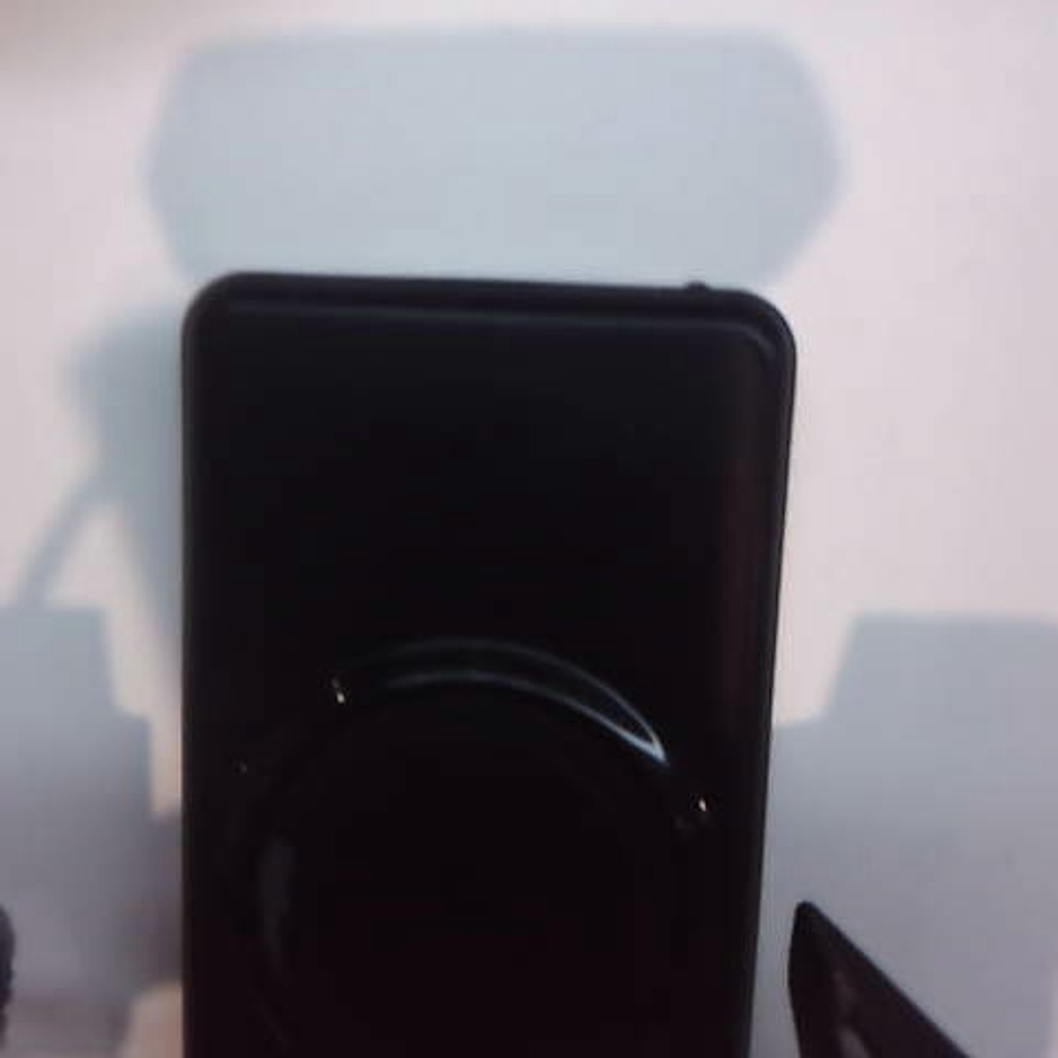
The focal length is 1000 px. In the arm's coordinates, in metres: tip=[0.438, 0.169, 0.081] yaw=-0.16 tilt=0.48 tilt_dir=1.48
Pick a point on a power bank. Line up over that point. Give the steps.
Power bank: at (490, 660)
Spot straight below the gripper: (421, 831)
Error right in the picture: about 0.007 m
Error up in the picture: about 0.019 m
Picture right, in the arm's axes = (cos(yaw), sin(yaw)) = (cos(-0.16), sin(-0.16)) = (0.987, -0.159)
Picture up, in the arm's axes = (-sin(yaw), cos(yaw)) = (0.159, 0.987)
Move = error right * picture right + error up * picture up = 0.007 * (0.987, -0.159) + 0.019 * (0.159, 0.987) = (0.010, 0.018) m
Goal = tip + move = (0.438, 0.169) + (0.010, 0.018) = (0.448, 0.187) m
Length of the move = sqrt(0.010^2 + 0.018^2) = 0.021 m
Lined up before the move (within 0.02 m)? 0.021 >= 0.02, so no
